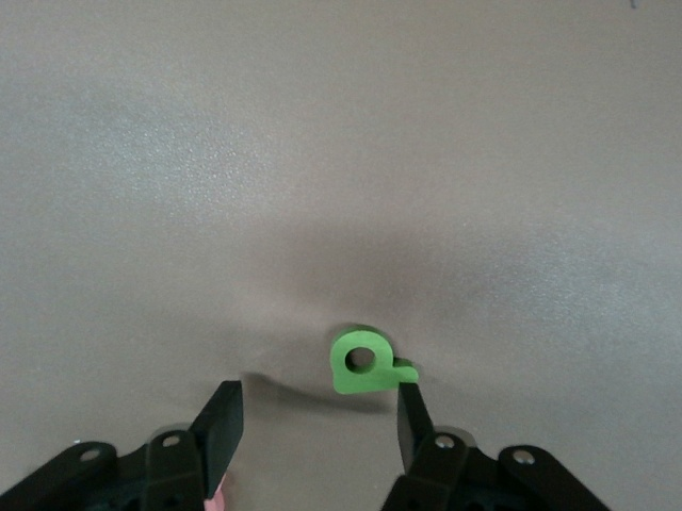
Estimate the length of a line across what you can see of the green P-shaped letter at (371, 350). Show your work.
True size ≈ 2.4 cm
Endpoints: (369, 328), (376, 390)
Size in the image = √((376 − 369)² + (390 − 328)²) = 62 px
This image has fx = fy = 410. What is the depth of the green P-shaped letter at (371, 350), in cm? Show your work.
Depth = focal length × true size / size in the image = 410 × 2.4 / 62 = 15.9 cm
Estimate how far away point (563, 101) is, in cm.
15.6
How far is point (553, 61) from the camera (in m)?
0.155
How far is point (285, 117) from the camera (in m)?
0.156
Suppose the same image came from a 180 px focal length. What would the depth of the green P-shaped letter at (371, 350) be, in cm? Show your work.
Depth = focal length × true size / size in the image = 180 × 2.4 / 62 = 7.0 cm
